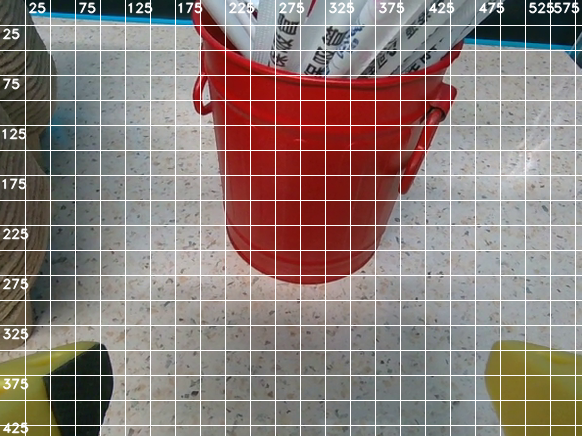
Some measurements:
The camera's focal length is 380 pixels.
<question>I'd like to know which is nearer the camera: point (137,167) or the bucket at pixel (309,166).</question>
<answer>the bucket at pixel (309,166)</answer>
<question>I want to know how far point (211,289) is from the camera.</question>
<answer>19.3cm</answer>
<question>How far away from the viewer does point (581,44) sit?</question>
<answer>41.1cm</answer>
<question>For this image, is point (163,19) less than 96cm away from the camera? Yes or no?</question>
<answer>yes</answer>
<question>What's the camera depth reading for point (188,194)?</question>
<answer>23.5cm</answer>
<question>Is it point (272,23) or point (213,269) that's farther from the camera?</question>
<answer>point (213,269)</answer>
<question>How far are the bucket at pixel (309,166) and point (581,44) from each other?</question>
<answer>44.5cm</answer>
